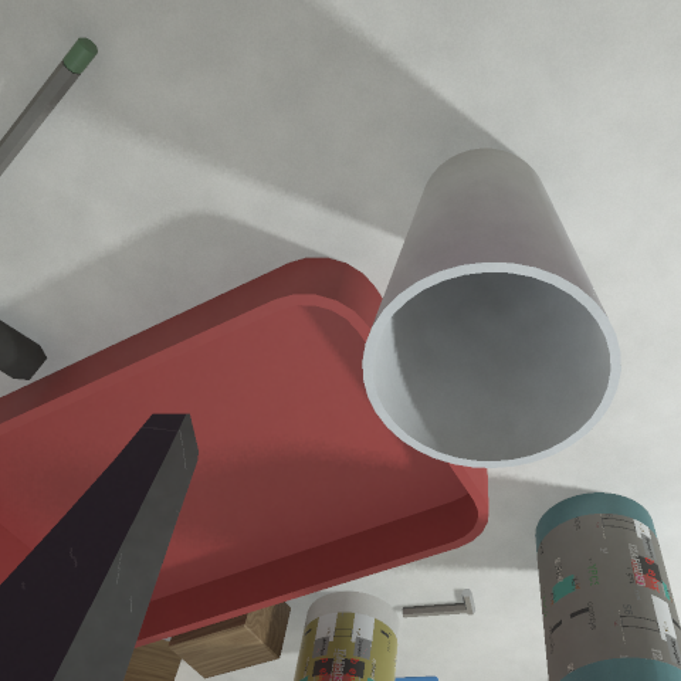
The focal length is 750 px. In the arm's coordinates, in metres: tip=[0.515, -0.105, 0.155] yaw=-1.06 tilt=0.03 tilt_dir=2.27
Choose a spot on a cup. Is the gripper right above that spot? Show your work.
Cup: pixel (490, 331)
Where the gripper would land: (480, 90)
Error right in the image ≈ 0.005 m
Error up in the image ≈ -0.076 m
Image right, in the arm's axes = (cos(yaw), sin(yaw)) = (cos(-1.06), sin(-1.06)) = (0.489, -0.872)
Image up, in the arm's axes = (-sin(yaw), cos(yaw)) = (0.872, 0.489)
Move = error right · image right + error up · image up = 0.005 · (0.489, -0.872) + (-0.076) · (0.872, 0.489) = (-0.064, -0.042) m
Goal = tip + move = (0.515, -0.105) + (-0.064, -0.042) = (0.451, -0.147) m
Distance to move = √((-0.064)² + (-0.042)²) = 0.077 m
Lined up (within 0.02 m)? 0.077 ≥ 0.02, so no
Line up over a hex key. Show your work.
Hex key: pixel (443, 607)
Where the gripper would land: (480, 90)
Error right in the image ≈ -0.011 m
Error up in the image ≈ -0.315 m
Image right, in the arm's axes = (cos(yaw), sin(yaw)) = (cos(-1.06), sin(-1.06)) = (0.489, -0.872)
Image up, in the arm's axes = (-sin(yaw), cos(yaw)) = (0.872, 0.489)
Move = error right · image right + error up · image up = -0.011 · (0.489, -0.872) + (-0.315) · (0.872, 0.489) = (-0.280, -0.144) m
Goal = tip + move = (0.515, -0.105) + (-0.280, -0.144) = (0.235, -0.249) m
Distance to move = √((-0.280)² + (-0.144)²) = 0.315 m
Lined up before the move (within 0.02 m)? 0.315 ≥ 0.02, so no
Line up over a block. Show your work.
Block: pixel (234, 641)
Where the gripper would land: (480, 90)
Error right in the image ≈ -0.131 m
Error up in the image ≈ -0.308 m
Image right, in the arm's axes = (cos(yaw), sin(yaw)) = (cos(-1.06), sin(-1.06)) = (0.489, -0.872)
Image up, in the arm's axes = (-sin(yaw), cos(yaw)) = (0.872, 0.489)
Move = error right · image right + error up · image up = -0.131 · (0.489, -0.872) + (-0.308) · (0.872, 0.489) = (-0.333, -0.036) m
Goal = tip + move = (0.515, -0.105) + (-0.333, -0.036) = (0.182, -0.141) m
Distance to move = √((-0.333)² + (-0.036)²) = 0.335 m
Lined up before the move (within 0.02 m)? 0.335 ≥ 0.02, so no
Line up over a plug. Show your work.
Plug: pixel (9, 349)
Where the gripper would land: (480, 90)
Error right in the image ≈ -0.213 m
Error up in the image ≈ -0.117 m
Image right, in the arm's axes = (cos(yaw), sin(yaw)) = (cos(-1.06), sin(-1.06)) = (0.489, -0.872)
Image up, in the arm's axes = (-sin(yaw), cos(yaw)) = (0.872, 0.489)
Move = error right · image right + error up · image up = -0.213 · (0.489, -0.872) + (-0.117) · (0.872, 0.489) = (-0.206, 0.129) m
Goal = tip + move = (0.515, -0.105) + (-0.206, 0.129) = (0.309, 0.024) m
Distance to move = √((-0.206)² + 0.129²) = 0.243 m
Lined up before the move (within 0.02 m)? 0.243 ≥ 0.02, so no
